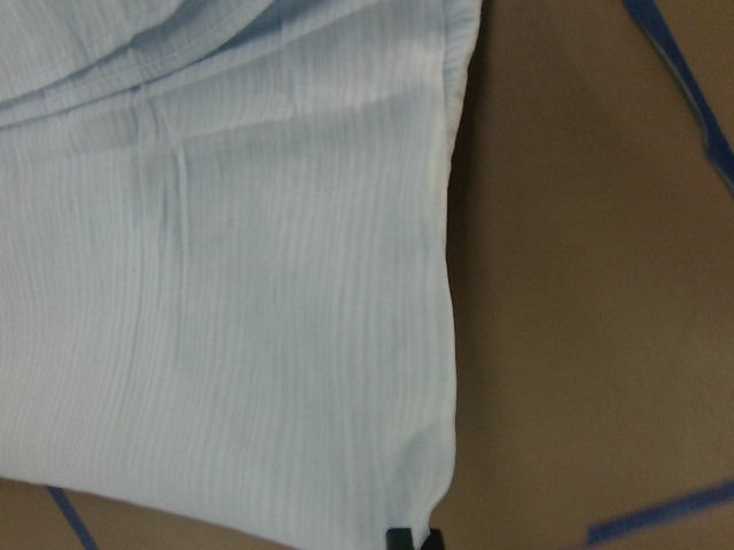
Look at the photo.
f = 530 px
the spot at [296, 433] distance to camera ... 258 mm
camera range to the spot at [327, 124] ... 240 mm
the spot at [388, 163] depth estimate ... 235 mm
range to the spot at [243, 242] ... 259 mm
